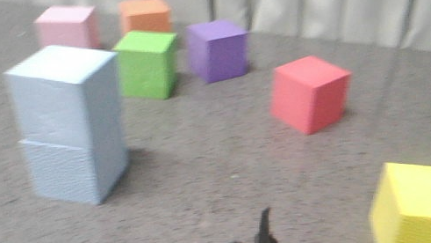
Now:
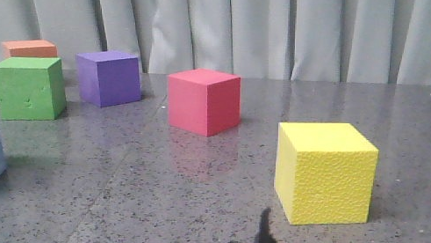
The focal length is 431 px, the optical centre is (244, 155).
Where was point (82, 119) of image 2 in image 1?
[191, 100]
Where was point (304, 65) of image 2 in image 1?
[421, 33]
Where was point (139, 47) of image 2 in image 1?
[246, 0]
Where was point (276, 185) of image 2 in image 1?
[374, 220]
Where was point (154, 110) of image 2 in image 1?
[256, 91]
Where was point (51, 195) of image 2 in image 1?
[166, 202]
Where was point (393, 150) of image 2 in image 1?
out of view
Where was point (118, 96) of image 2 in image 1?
[224, 73]
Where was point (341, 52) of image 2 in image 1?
out of view
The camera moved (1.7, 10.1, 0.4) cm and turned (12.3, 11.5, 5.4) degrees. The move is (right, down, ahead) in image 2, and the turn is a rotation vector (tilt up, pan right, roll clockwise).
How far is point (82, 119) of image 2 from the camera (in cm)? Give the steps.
In image 1: (191, 100)
Lens distortion: small
Without the rotation = (191, 100) rotated by (-12.3, -11.5, -5.4) degrees = (99, 202)
Disparity in y = 202 - 119 = 83 px
Pixels from centre = 202 - 155 = 47 px
Depth = (focal length * move down - pixels from centre * move ahead) / disparity = (431 * 10.1 - 47 * 0.4) / 83 = (4353.1 - 18.8) / 83 = 4334.3 / 83 = 52.2 cm
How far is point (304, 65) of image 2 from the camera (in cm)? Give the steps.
In image 1: (421, 33)
Lens distortion: small
Without the rotation = (421, 33) rotated by (-12.3, -11.5, -5.4) degrees = (315, 122)
Disparity in y = 122 - 65 = 57 px
Pixels from centre = 122 - 155 = -33 px
Depth = (focal length * move down - pixels from centre * move ahead) / disparity = (431 * 10.1 - (-33) * 0.4) / 57 = (4353.1 - (-13.2)) / 57 = 4366.3 / 57 = 76.6 cm
